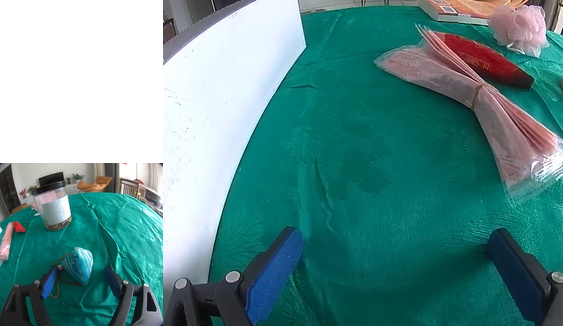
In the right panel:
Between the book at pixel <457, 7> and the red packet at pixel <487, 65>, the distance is 24 cm.
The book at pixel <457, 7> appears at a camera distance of 31 cm.
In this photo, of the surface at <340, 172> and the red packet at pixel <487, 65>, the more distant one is the red packet at pixel <487, 65>.
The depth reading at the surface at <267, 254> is 8 cm.
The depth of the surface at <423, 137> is 15 cm.
